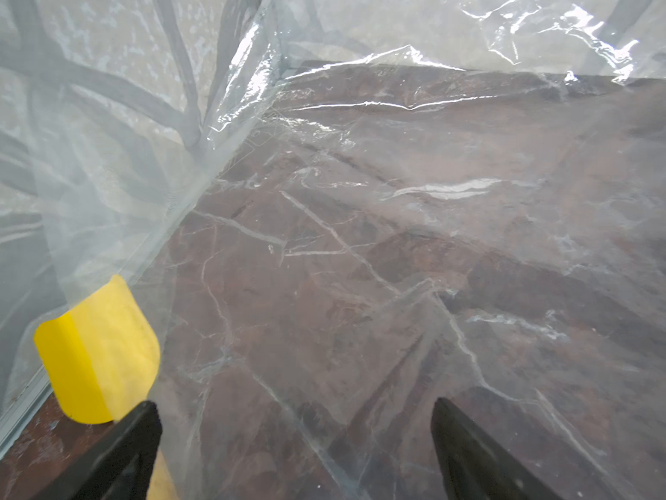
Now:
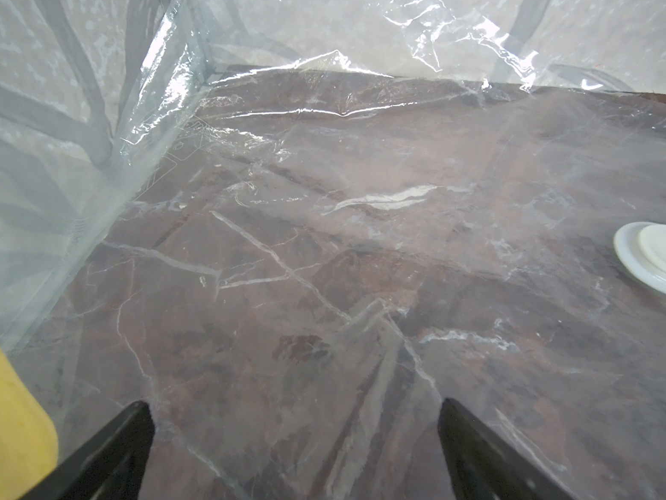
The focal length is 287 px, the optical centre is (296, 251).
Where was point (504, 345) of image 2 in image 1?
[554, 335]
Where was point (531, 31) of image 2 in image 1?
[635, 18]
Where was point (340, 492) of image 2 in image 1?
[377, 430]
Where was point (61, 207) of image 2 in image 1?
[160, 181]
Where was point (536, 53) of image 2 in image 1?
[636, 41]
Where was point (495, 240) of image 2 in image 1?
[559, 235]
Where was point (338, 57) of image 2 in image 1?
[410, 51]
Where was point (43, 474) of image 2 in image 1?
[149, 373]
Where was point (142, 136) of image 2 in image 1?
[225, 124]
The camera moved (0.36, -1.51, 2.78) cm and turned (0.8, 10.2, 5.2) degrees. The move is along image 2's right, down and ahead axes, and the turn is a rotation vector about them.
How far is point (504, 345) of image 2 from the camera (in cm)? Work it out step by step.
Same point in image 1: (554, 335)
Lens distortion: small
Corrected for the turn = (554, 335) rotated by (-0.8, -10.2, -5.2) degrees = (480, 310)
Parallax in y = 310 - 345 = -35 px
Pixels from centre = 310 - 251 = 59 px
Depth = (focal length * move down - pixels from centre * move ahead) / parallax = (287 * (-1.51) - 59 * 2.78) / (-35) = (-433.37 - 164.02) / (-35) = -597.39 / (-35) = 17.1 cm
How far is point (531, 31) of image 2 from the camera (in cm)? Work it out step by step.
Same point in image 1: (635, 18)
Lens distortion: small, but non-square pixels can throw off triangulation
Depth by eye ≈ 30.5 cm
